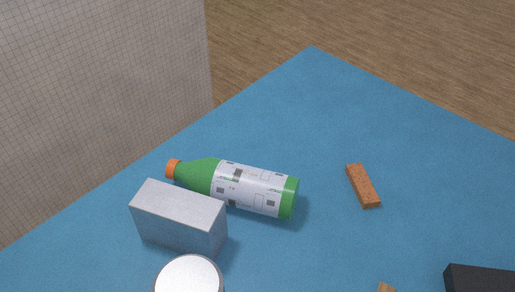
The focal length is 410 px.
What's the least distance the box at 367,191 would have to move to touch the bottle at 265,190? 8.3 centimeters.
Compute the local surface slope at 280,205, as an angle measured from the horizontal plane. 60 degrees.
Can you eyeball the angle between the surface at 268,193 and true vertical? 53 degrees.
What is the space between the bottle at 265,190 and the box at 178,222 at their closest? 3.0 centimeters.
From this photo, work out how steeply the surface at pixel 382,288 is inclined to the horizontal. 0 degrees.
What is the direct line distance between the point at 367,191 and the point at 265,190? 15.4 centimeters.
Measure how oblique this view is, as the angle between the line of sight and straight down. 44 degrees.
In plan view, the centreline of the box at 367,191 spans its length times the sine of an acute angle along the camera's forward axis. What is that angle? 78 degrees.
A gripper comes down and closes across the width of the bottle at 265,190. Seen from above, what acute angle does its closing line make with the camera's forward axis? 17 degrees.
